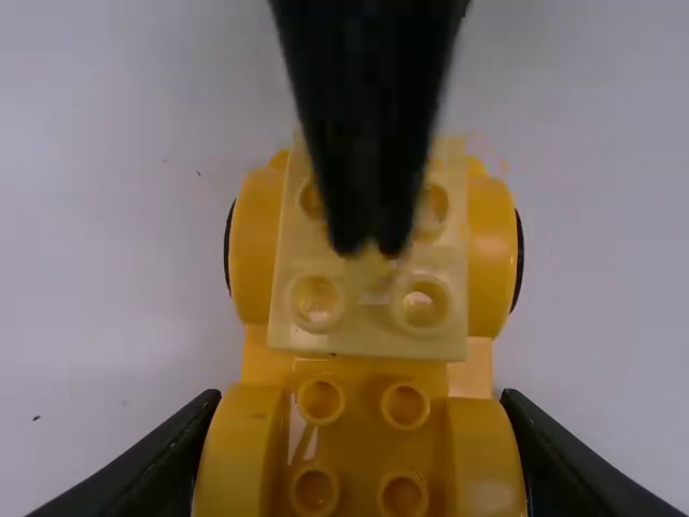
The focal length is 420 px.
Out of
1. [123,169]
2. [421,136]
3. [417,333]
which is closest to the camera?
[421,136]

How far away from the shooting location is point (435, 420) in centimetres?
7.8

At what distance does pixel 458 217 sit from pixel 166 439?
6.1 cm

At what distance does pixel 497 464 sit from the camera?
6.9cm

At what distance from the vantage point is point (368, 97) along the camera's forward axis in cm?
4.4

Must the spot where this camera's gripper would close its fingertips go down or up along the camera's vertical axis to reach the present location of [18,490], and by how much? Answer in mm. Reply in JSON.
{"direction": "down", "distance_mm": 21}

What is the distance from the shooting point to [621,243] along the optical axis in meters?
0.107

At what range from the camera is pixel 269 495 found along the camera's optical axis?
7.2 cm

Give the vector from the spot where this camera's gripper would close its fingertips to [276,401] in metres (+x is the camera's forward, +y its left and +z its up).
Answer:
(-0.018, 0.015, 0.009)

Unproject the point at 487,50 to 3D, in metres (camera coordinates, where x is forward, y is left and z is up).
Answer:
(0.122, -0.039, 0.062)

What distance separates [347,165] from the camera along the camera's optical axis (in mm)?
49

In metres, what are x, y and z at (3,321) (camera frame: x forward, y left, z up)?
(0.111, 0.093, -0.016)

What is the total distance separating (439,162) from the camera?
77 mm

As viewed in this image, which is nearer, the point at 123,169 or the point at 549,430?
the point at 549,430

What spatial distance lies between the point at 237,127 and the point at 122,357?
69 mm

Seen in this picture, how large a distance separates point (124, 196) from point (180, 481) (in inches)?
3.18

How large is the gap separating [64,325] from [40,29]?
96 mm

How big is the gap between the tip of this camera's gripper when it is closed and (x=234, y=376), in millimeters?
32

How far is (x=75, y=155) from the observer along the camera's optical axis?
12.1 centimetres

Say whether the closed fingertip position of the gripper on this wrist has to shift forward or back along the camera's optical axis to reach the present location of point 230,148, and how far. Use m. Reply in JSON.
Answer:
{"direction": "forward", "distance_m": 0.024}

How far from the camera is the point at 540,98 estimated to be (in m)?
0.118

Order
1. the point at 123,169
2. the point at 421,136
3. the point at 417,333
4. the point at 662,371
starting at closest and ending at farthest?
1. the point at 421,136
2. the point at 417,333
3. the point at 662,371
4. the point at 123,169

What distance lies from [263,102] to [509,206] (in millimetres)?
78

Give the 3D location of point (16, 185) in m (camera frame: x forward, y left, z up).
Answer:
(0.120, 0.097, 0.022)

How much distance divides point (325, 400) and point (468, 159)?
5.9 cm

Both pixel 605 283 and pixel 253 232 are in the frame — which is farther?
pixel 605 283

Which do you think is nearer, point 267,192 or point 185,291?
point 267,192
